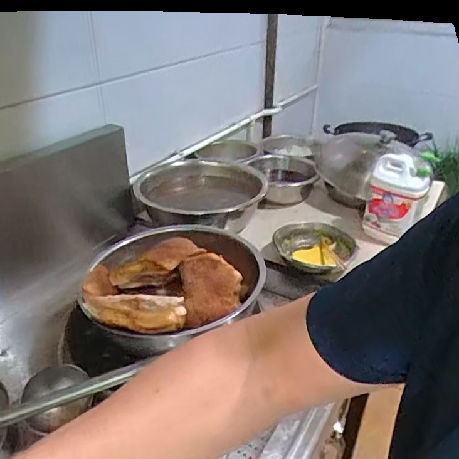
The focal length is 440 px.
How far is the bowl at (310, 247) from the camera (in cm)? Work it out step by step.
Opposite edges: (274, 246), (358, 247)
Real span: about 24.3 cm
Span in the image = sqrt((358 - 274)^2 + (247 - 246)^2) = 84 px
Depth = focal length * real span / span in the image = 440 * 24.3 / 84 = 127.3 cm
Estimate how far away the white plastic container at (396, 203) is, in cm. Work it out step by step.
Opposite edges: (410, 155), (378, 241)
Real span: about 27.6 cm
Span in the image = sqrt((410 - 378)^2 + (241 - 155)^2) = 92 px
Depth = focal length * real span / span in the image = 440 * 27.6 / 92 = 132.0 cm
